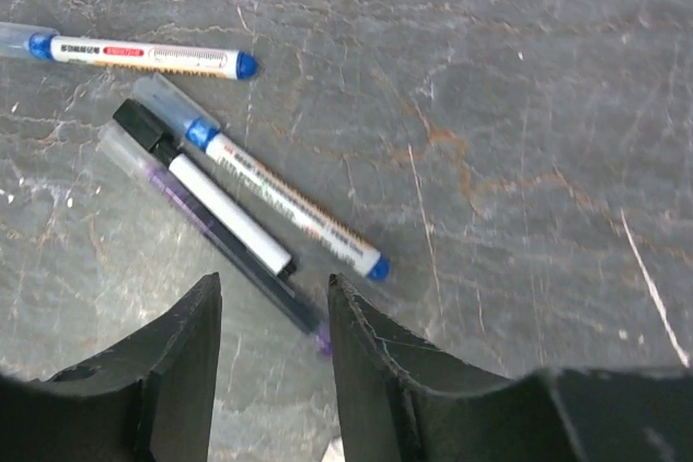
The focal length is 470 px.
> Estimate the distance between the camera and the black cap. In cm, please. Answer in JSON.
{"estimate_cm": 20.9}
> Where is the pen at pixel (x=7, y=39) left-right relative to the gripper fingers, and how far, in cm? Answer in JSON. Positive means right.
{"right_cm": -12.5}
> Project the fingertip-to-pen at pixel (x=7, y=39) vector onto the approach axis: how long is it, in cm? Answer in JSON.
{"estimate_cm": 12.4}
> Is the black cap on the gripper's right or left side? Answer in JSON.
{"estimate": "left"}
